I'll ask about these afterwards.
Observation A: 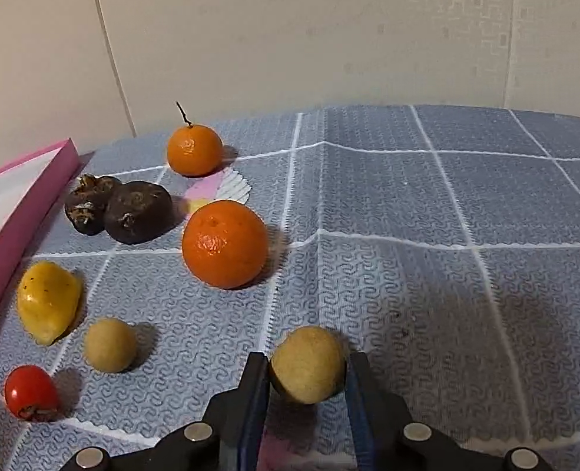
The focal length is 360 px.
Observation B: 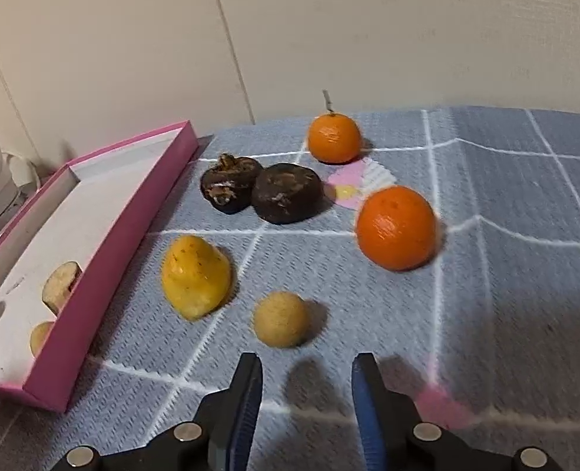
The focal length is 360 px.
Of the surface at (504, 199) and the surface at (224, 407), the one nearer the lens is the surface at (224, 407).
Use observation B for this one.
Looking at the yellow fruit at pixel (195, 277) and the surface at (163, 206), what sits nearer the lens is the yellow fruit at pixel (195, 277).
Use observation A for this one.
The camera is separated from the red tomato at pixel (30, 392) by 4.3 inches.
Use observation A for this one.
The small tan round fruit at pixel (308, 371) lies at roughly 4.1 inches from the camera.
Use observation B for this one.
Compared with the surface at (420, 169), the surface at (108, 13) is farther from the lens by 3.3 inches.
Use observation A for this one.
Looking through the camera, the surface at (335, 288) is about 6.2 inches away.
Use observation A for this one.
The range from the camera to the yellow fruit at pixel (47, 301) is 5.8 inches.
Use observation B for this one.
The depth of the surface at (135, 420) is 5.3 inches.
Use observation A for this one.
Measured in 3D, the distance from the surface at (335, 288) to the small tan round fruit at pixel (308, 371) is 2.3 inches.
